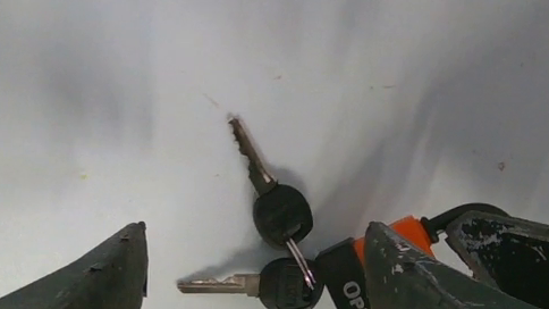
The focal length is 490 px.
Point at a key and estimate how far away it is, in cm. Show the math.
Location: (283, 209)
Edge pixels: (253, 218), (291, 186)
Apparent span = √((291 − 253)² + (218 − 186)²) = 50 px
Real span ≈ 1.9 cm
Distance from the camera = focal length × real span / apparent span = 490 × 1.9 / 50 = 18.6 cm
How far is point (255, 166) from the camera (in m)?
0.182
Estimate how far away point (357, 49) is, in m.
0.189
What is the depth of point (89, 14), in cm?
15.6
